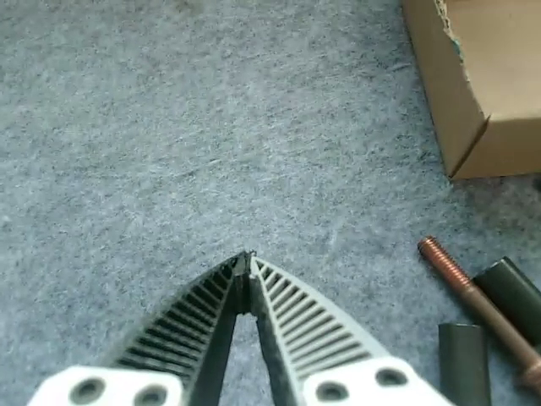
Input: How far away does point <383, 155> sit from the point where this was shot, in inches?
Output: ~8.3in.
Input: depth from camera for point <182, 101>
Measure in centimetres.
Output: ~24.5cm.
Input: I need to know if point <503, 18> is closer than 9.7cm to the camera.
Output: No.
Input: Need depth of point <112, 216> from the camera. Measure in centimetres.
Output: ~21.7cm.
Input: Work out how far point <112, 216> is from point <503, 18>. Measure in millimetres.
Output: ~266mm.
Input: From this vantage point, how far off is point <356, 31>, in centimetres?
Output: ~25.1cm.
